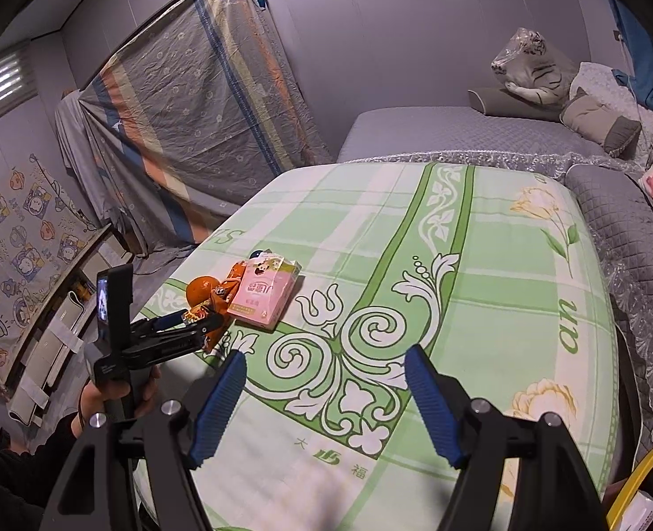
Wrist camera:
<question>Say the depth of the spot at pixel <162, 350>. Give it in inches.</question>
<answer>8.8 inches</answer>
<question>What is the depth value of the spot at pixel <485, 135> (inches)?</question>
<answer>37.4 inches</answer>
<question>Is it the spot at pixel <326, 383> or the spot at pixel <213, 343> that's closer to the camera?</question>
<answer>The spot at pixel <326, 383></answer>
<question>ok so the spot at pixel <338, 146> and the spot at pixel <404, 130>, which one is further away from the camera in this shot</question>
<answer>The spot at pixel <338, 146></answer>
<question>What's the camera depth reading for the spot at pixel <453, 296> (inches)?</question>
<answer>10.7 inches</answer>
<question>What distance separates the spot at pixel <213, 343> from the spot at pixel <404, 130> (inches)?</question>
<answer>48.1 inches</answer>
